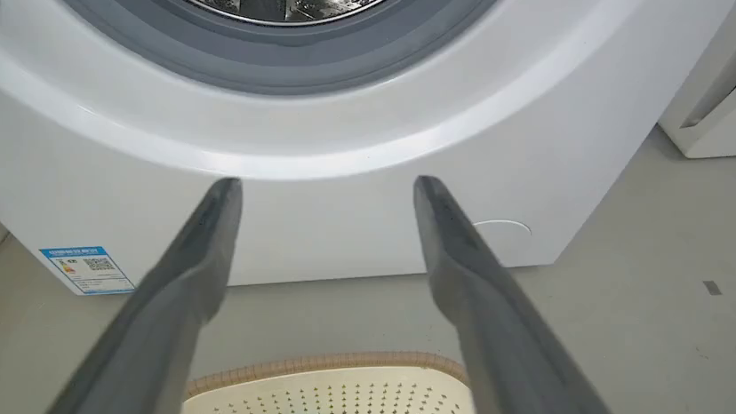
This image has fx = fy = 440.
Query: Range to the surface at (143, 250)? (in centimeters)
Result: Around 46.1 cm.
Query: Estimate how far from the lens the surface at (499, 85) is. (in centimeters)
Result: Around 35.6 cm.
Query: Now determine: the surface at (511, 33) or the surface at (388, 270), which is farther from the camera?
Result: The surface at (388, 270).
Query: I want to know how far the surface at (1, 87) is from the camera. (in centimeters)
Result: Around 27.9 cm.
Query: Say the depth of the surface at (286, 254). (in centimeters)
Result: Around 49.7 cm.
Query: Give me the range from the camera to the surface at (123, 242). (in centimeters)
Result: Around 44.6 cm.
